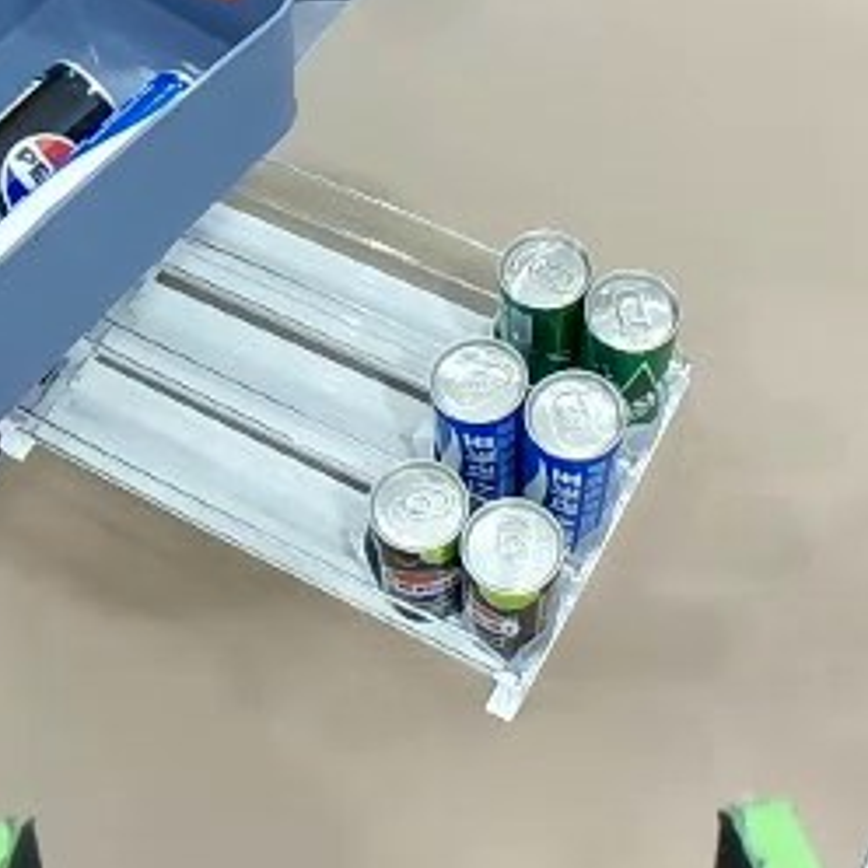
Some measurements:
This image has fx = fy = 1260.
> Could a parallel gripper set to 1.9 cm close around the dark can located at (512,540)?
No.
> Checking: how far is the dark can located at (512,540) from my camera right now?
0.623 m.
